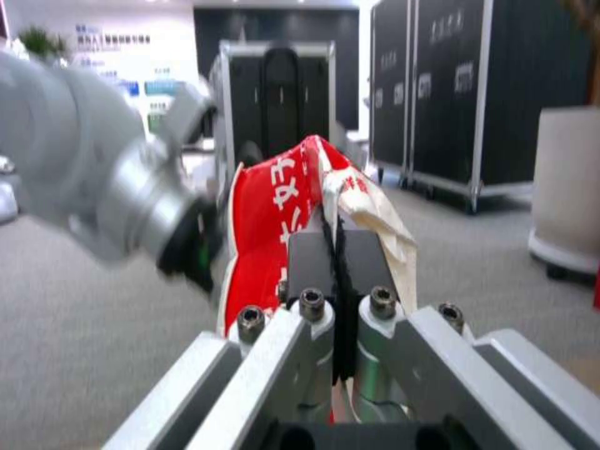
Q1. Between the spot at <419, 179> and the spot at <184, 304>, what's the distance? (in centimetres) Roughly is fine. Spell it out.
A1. one hundred eighty-two centimetres

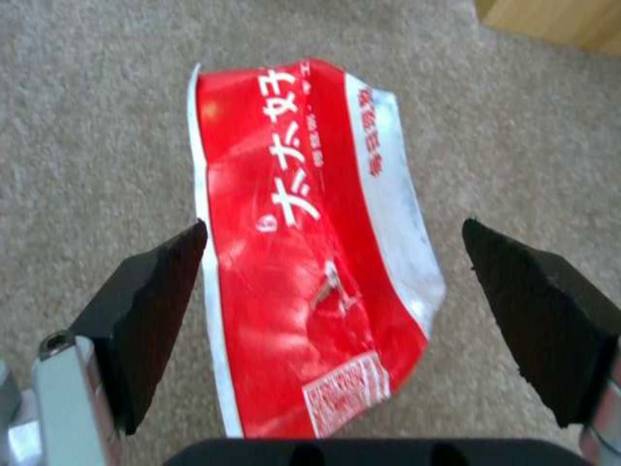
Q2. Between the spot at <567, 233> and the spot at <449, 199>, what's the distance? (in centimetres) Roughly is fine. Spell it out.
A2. eleven centimetres

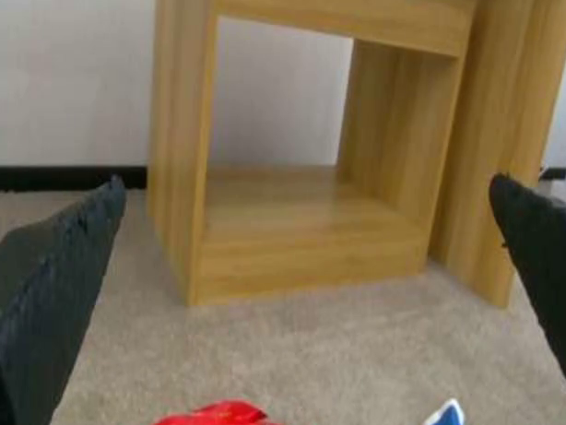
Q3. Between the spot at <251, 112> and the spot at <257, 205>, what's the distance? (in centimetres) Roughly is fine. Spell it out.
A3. thirty-five centimetres

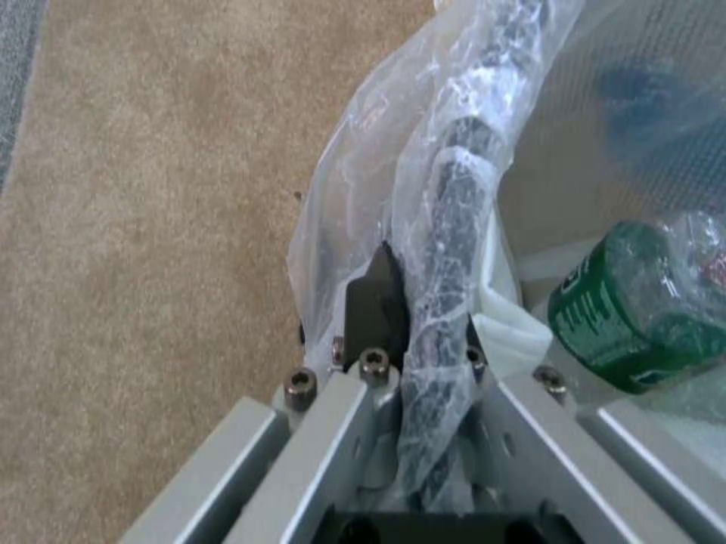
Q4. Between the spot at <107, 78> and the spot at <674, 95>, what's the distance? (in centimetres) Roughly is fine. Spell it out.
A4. fifty-four centimetres

